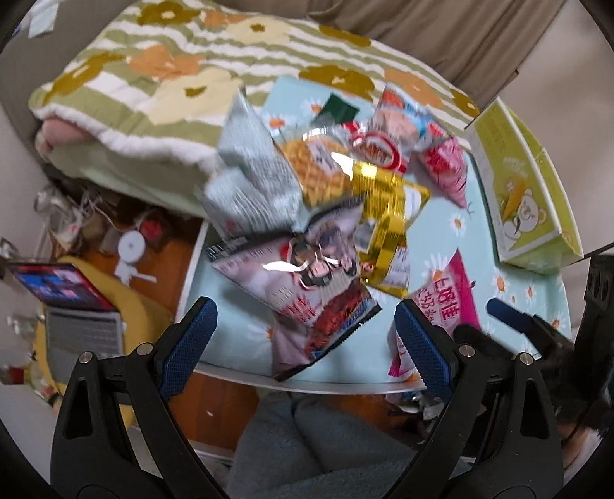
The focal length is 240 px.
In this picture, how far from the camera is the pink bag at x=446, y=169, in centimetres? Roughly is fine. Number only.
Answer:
26
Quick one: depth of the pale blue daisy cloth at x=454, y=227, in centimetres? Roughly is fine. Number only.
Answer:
30
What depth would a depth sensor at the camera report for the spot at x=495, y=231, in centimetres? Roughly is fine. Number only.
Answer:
31
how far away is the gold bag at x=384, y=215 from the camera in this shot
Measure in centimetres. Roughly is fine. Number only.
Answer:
20
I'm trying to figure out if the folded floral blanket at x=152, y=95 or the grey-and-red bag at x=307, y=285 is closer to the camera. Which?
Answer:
grey-and-red bag
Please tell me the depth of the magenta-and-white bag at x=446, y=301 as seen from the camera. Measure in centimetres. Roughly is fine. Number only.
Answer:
19
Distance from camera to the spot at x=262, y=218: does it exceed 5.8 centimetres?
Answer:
Yes.
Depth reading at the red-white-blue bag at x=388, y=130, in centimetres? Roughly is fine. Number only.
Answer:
24
